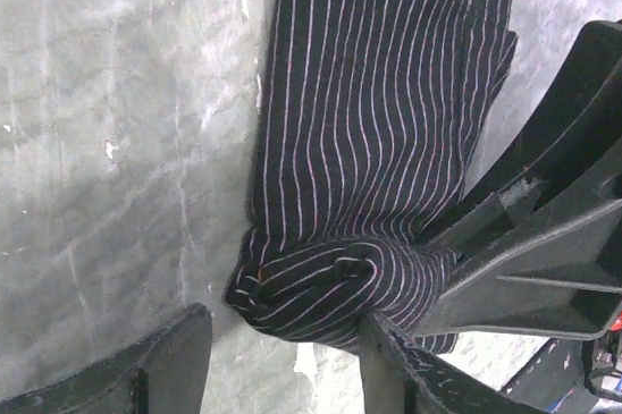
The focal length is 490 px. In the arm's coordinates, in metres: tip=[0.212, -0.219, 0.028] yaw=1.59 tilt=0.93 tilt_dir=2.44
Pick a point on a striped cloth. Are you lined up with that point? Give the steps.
Striped cloth: at (392, 50)
Going straight down, the gripper lands at: (281, 312)
Error right in the image ~ 0.055 m
Error up in the image ~ 0.081 m
Image right, in the arm's axes = (cos(yaw), sin(yaw)) = (cos(1.59), sin(1.59)) = (-0.019, 1.000)
Image up, in the arm's axes = (-sin(yaw), cos(yaw)) = (-1.000, -0.019)
Move = error right * image right + error up * image up = 0.055 * (-0.019, 1.000) + 0.081 * (-1.000, -0.019) = (-0.082, 0.053) m
Goal = tip + move = (0.212, -0.219) + (-0.082, 0.053) = (0.130, -0.166) m
Length of the move = sqrt((-0.082)**2 + 0.053**2) = 0.098 m
Lined up (within 0.02 m)? 0.098 >= 0.02, so no
